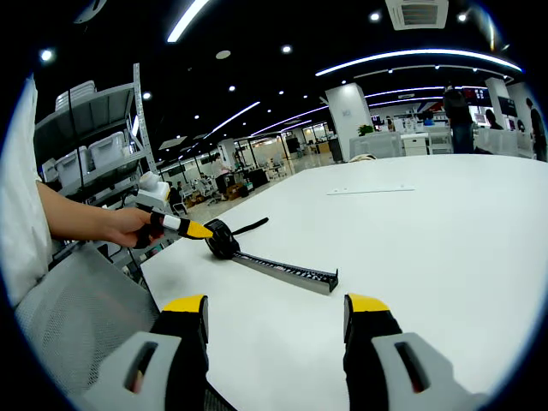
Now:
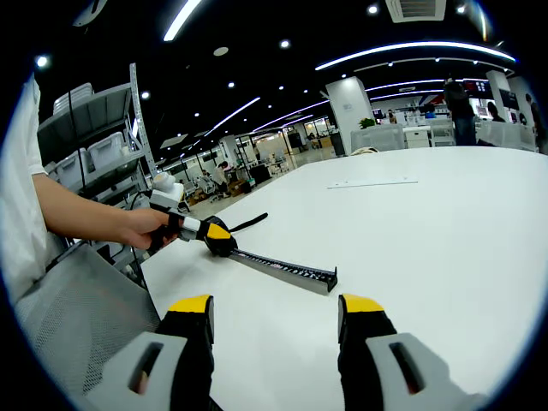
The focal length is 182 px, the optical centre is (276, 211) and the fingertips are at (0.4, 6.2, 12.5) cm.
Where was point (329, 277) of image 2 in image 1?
[330, 279]
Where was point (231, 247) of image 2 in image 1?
[234, 249]
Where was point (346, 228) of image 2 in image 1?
[345, 232]
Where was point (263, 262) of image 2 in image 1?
[266, 264]
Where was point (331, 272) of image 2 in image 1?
[332, 273]
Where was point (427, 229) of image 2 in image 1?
[424, 234]
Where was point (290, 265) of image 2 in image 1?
[293, 267]
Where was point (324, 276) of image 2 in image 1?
[325, 278]
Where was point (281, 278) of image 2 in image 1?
[282, 279]
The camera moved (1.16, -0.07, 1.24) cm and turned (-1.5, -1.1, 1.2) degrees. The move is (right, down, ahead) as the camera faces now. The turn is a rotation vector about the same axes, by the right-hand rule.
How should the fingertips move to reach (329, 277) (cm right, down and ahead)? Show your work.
In image 1: (330, 279)
Lens distortion: small
With the camera's turn undone = (330, 279) rotated by (1.5, 1.1, -1.2) degrees = (335, 273)
Shift in x = 335 - 329 = 6 px, too small to triangulate
Estimated depth ≈ 20.6 cm
Right of the camera ≈ 6.5 cm
Down from the camera ≈ 8.1 cm
From the fingertips = (right, down, depth) - fingertips = (6.5, 8.1, 20.6) - (0.4, 6.2, 12.5) = (6.1, 1.9, 8.1) cm
Is that point where the fingertips would close? no
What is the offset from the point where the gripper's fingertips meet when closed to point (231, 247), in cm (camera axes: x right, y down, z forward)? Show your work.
In image 1: (234, 249)
Lens distortion: small
With the camera's turn undone = (234, 249) rotated by (1.5, 1.1, -1.2) degrees = (239, 245)
Shift in x = 239 - 231 = 8 px, too small to triangulate
Estimated depth ≈ 37.6 cm
Right of the camera ≈ -9.6 cm
Down from the camera ≈ 7.5 cm
From the fingertips = (right, down, depth) - fingertips = (-9.6, 7.5, 37.6) - (0.4, 6.2, 12.5) = (-10.0, 1.3, 25.1) cm
Is that point where the fingertips would close? no
